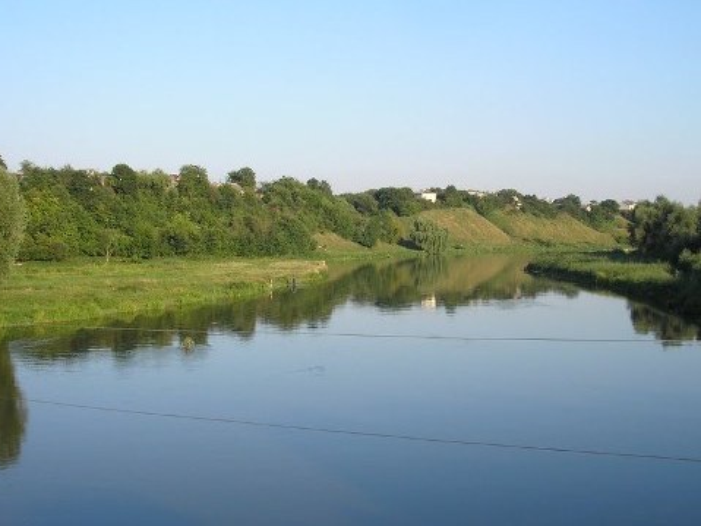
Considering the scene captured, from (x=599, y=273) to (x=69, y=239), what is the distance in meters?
28.4

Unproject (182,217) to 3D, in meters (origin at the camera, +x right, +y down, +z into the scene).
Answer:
(-11.17, -3.01, 61.73)

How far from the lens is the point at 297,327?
1182 inches

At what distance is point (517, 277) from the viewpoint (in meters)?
55.6

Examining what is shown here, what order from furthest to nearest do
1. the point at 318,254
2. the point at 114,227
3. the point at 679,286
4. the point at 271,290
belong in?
the point at 318,254 > the point at 114,227 > the point at 271,290 > the point at 679,286

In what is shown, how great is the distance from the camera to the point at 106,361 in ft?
73.9

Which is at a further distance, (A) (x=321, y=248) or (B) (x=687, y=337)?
(A) (x=321, y=248)

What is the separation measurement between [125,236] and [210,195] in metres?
17.4

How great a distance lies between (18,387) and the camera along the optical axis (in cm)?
1961

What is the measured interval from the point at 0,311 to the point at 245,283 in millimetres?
15031

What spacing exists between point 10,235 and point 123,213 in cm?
2727

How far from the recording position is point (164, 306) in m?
34.8

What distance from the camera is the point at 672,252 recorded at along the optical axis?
159 ft

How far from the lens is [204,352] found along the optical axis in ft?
79.8

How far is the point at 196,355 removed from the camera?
2375cm

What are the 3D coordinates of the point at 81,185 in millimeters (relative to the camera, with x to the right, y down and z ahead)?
(-16762, -4828, 57892)

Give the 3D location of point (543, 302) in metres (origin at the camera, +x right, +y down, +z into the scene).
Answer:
(8.13, 1.66, 39.12)

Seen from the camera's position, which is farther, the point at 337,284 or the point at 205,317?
the point at 337,284

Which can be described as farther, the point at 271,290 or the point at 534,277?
the point at 534,277

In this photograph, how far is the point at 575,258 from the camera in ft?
215

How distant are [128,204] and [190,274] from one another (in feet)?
48.2

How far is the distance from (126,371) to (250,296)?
18.8m

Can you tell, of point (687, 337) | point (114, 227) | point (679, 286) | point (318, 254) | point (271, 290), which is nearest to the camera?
point (687, 337)
